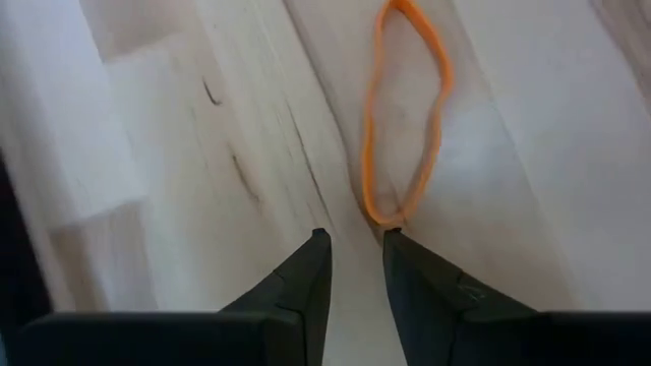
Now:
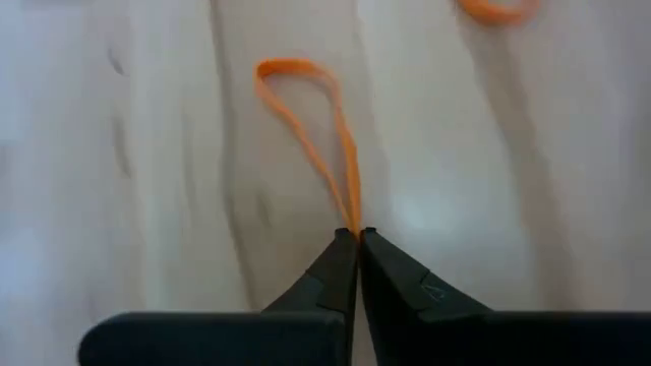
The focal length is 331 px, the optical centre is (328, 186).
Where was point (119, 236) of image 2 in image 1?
[259, 261]
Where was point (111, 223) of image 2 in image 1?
[247, 250]
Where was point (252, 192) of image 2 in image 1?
[377, 191]
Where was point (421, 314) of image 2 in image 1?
on the gripper
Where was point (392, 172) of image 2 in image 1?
[517, 138]
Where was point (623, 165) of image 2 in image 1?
out of view
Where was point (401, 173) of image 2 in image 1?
[527, 136]
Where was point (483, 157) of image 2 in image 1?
[616, 98]
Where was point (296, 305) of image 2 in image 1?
on the gripper
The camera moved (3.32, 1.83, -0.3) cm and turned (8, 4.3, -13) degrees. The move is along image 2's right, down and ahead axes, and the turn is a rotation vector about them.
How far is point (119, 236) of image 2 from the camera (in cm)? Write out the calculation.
Same point in image 1: (259, 261)
Lens distortion: small
With the camera's turn undone = (259, 261) rotated by (-8, -4.3, 13) degrees = (208, 291)
Parallax in x = 208 - 119 = 89 px
Pixels from centre = 208 - 328 = -120 px
Depth = (focal length * move right - pixels from centre * move ahead) / parallax = (331 * 3.32 - (-120) * (-0.3)) / 89 = (1098.92 - 36) / 89 = 1062.92 / 89 = 11.9 cm
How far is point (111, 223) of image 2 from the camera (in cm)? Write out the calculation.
Same point in image 1: (247, 250)
Lens distortion: small
With the camera's turn undone = (247, 250) rotated by (-8, -4.3, 13) degrees = (198, 277)
Parallax in x = 198 - 111 = 87 px
Pixels from centre = 198 - 328 = -130 px
Depth = (focal length * move right - pixels from centre * move ahead) / parallax = (331 * 3.32 - (-130) * (-0.3)) / 87 = (1098.92 - 39) / 87 = 1059.92 / 87 = 12.2 cm
